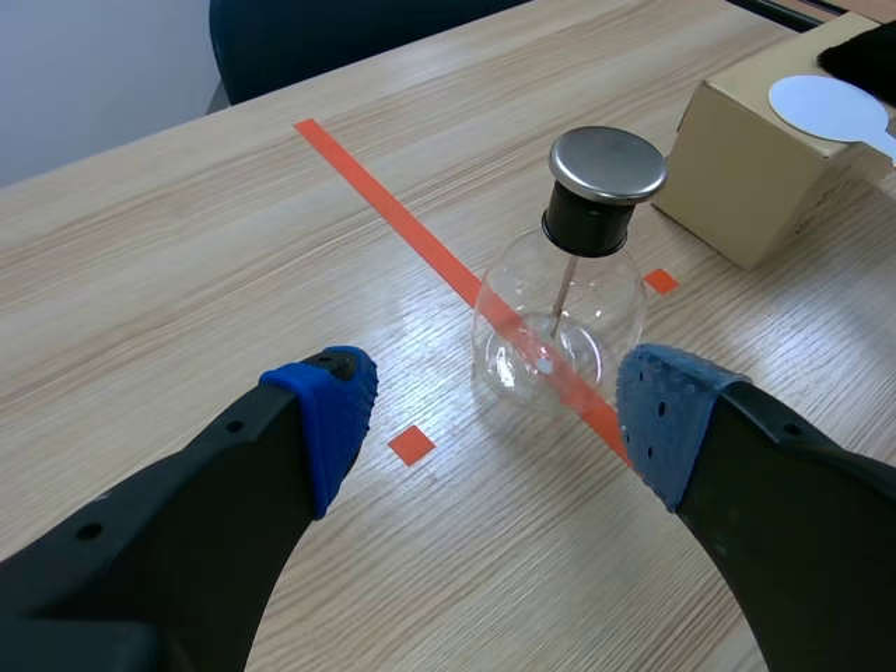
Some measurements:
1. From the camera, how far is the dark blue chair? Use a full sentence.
From where the picture was taken, the dark blue chair is about 54.2cm away.
